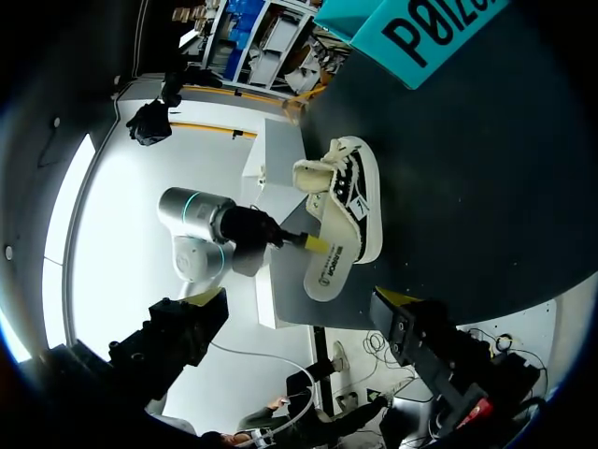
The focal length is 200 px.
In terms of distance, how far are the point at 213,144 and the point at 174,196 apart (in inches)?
71.97

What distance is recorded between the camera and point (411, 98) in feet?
0.860

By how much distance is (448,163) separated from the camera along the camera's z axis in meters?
0.215

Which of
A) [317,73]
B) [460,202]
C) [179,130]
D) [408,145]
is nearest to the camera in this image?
[460,202]

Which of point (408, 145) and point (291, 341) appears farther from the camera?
point (291, 341)

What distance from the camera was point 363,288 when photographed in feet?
1.174

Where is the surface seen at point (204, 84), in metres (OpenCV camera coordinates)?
(-1.046, -1.489, 1.548)

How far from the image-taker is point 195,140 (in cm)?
178.7

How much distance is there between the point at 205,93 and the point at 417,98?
7.828 feet

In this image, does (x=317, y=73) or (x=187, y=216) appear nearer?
(x=187, y=216)

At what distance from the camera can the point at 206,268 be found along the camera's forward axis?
1.275ft

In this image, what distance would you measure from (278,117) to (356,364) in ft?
9.026

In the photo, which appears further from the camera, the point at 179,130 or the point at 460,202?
the point at 179,130

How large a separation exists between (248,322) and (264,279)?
0.486 m

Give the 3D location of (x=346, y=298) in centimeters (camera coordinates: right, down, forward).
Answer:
(9.8, 16.6, 40.1)

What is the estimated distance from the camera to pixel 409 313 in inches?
2.56

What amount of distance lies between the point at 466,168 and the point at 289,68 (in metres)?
2.714

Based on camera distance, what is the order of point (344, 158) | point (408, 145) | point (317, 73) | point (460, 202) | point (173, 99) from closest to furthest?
point (460, 202) → point (408, 145) → point (344, 158) → point (173, 99) → point (317, 73)

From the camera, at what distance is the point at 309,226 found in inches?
22.45

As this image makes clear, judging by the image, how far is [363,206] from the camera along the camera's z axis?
321 millimetres

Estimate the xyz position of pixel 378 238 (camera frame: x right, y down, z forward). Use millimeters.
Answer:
(135, 26, 324)

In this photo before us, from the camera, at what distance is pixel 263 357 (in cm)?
140.8

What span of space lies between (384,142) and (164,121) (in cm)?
155.5
